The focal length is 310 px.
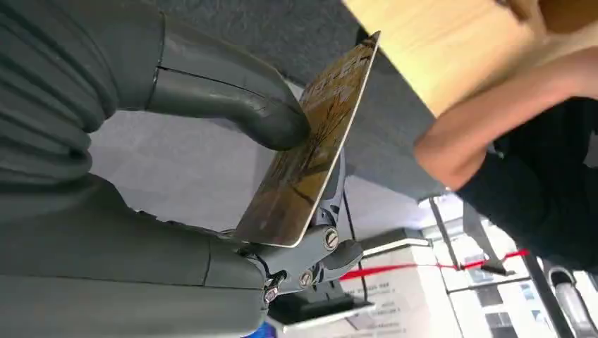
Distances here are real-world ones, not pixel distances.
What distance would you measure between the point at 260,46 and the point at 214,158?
96.7 centimetres

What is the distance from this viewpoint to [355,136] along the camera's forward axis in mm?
2059

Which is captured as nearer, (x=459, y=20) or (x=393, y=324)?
(x=459, y=20)

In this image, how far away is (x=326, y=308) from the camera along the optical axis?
1.054 meters

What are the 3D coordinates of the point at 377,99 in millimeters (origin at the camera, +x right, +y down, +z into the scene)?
(442, -403, 1723)

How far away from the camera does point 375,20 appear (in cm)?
31.3

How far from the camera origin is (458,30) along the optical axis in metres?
0.348

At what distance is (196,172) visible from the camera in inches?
84.53

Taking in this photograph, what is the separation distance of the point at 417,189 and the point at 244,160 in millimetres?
2110

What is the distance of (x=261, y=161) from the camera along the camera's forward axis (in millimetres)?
1389

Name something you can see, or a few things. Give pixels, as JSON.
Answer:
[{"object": "card", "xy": [311, 151]}]

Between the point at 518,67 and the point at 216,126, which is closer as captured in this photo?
the point at 518,67

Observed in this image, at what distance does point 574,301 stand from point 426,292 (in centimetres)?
370.4

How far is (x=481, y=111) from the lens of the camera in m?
0.446

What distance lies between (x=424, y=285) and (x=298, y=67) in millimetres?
4597

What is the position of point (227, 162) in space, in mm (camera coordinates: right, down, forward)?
(-493, -58, 2097)

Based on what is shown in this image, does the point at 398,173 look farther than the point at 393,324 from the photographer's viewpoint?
No

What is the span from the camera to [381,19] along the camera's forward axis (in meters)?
0.313
